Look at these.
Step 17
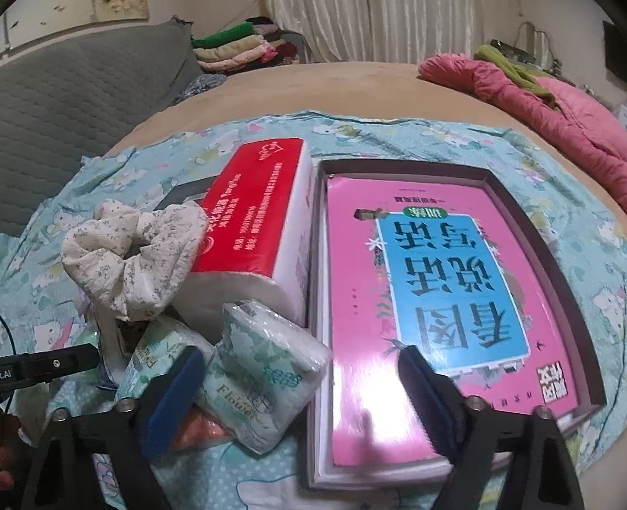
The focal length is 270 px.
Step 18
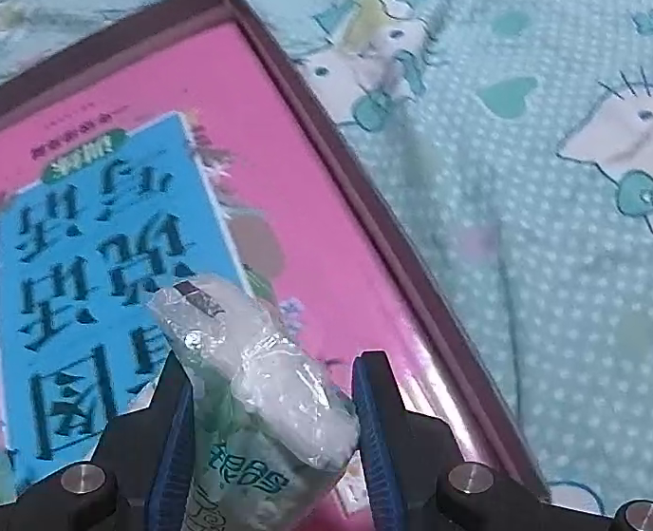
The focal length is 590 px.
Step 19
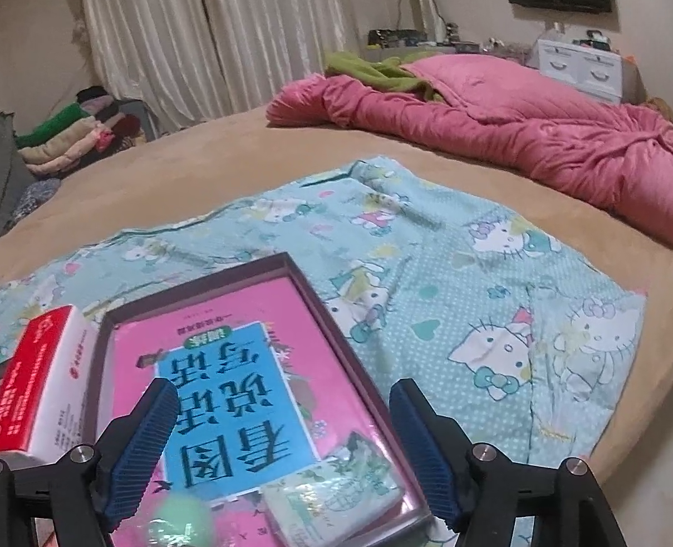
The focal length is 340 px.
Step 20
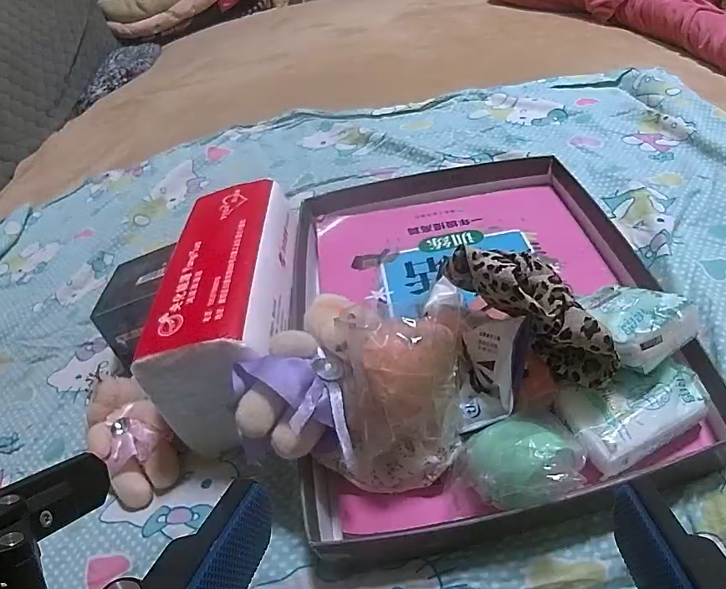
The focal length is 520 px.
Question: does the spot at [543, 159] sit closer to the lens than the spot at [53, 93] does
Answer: yes

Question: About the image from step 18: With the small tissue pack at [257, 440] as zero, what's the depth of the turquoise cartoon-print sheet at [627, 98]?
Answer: around 11.0 centimeters

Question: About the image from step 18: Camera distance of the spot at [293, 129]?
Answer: around 25.4 centimeters

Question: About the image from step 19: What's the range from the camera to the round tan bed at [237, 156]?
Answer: around 89.1 centimeters

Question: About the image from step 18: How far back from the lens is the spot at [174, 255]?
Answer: around 23.1 centimeters

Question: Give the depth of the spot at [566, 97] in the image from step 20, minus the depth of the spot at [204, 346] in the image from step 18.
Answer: 48.9 centimeters

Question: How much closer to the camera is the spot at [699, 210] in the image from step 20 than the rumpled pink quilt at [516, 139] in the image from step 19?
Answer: 17.8 centimeters

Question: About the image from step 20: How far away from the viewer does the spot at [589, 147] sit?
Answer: around 49.2 centimeters

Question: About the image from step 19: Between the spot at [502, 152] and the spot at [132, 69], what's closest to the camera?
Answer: the spot at [502, 152]

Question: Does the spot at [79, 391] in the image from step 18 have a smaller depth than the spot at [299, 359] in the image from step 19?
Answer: yes

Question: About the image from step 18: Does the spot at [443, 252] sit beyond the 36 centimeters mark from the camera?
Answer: no

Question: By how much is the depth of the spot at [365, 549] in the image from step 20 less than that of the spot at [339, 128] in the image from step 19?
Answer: 75.7 centimeters

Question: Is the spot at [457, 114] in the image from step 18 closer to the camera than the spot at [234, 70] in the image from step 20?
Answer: yes

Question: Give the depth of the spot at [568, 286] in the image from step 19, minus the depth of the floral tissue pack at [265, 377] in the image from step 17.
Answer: 20.3 centimeters

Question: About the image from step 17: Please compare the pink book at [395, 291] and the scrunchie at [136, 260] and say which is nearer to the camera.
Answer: the scrunchie

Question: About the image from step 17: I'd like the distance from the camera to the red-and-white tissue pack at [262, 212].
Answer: around 15.5 centimeters

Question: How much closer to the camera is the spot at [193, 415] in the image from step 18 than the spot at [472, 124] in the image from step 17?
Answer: 37.7 centimeters

